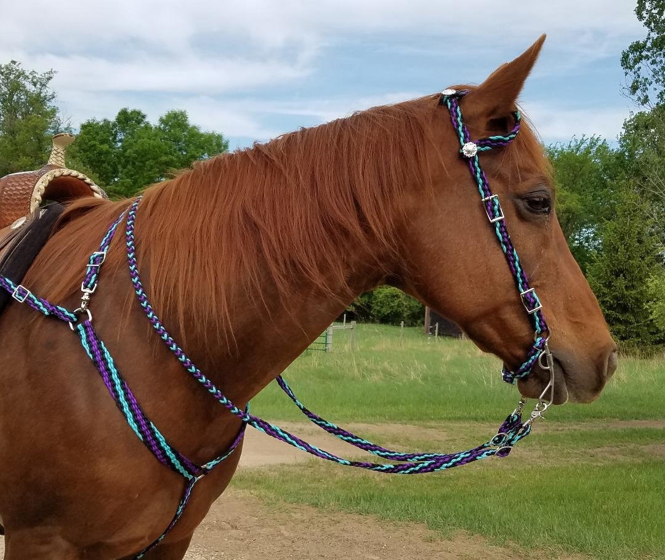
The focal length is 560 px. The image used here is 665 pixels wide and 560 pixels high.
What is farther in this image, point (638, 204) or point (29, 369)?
point (638, 204)

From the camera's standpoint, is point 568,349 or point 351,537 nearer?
point 568,349

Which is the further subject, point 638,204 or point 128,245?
point 638,204

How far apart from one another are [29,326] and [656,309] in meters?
9.76

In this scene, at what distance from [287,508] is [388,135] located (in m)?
4.63

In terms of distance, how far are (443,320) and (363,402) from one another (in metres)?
29.0

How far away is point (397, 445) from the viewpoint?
25.8 feet

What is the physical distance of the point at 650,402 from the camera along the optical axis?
11219 mm

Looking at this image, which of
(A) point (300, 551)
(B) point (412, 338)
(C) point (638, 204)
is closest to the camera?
(A) point (300, 551)

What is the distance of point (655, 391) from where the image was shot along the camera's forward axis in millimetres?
12234

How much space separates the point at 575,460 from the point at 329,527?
12.9 ft

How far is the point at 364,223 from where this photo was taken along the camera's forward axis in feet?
6.09

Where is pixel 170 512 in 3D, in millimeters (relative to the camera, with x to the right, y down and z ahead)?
(-542, 779, 1886)

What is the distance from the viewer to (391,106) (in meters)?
2.04

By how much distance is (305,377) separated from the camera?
13.6m

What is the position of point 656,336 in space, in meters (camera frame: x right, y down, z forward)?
(12.92, 2.27, 22.42)

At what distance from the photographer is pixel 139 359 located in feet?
5.97

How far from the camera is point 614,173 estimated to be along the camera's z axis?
44.3 metres

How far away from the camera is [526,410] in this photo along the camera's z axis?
10.2m

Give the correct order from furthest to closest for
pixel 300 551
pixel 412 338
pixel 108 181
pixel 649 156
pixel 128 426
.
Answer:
pixel 108 181, pixel 412 338, pixel 649 156, pixel 300 551, pixel 128 426

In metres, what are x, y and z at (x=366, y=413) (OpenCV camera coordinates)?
(0.61, 2.38, 9.98)

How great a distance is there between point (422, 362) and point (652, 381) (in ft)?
19.1

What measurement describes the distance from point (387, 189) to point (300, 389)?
1068 centimetres
